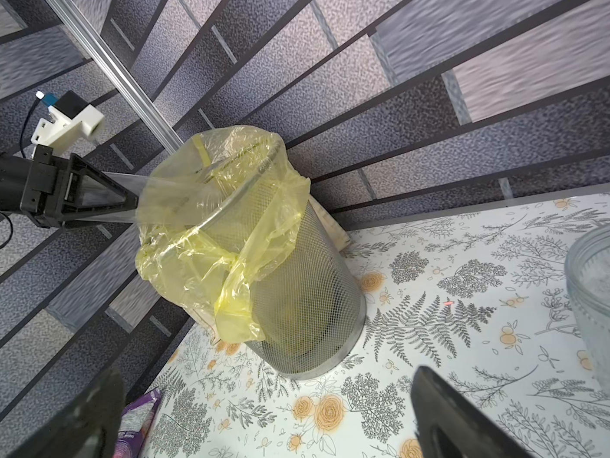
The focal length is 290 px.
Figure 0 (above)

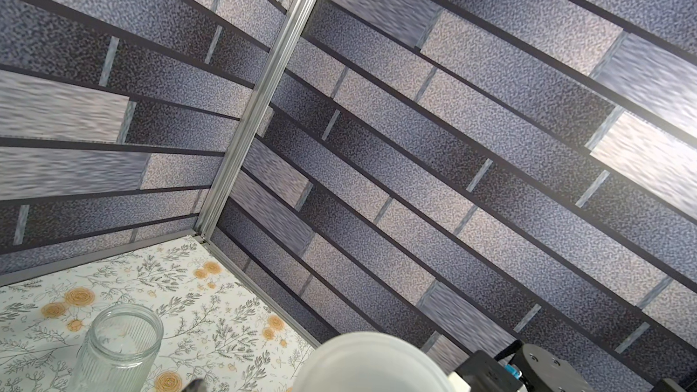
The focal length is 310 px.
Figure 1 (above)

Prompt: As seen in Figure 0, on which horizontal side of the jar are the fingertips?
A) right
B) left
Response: B) left

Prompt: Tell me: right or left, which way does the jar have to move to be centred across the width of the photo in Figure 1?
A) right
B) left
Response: A) right

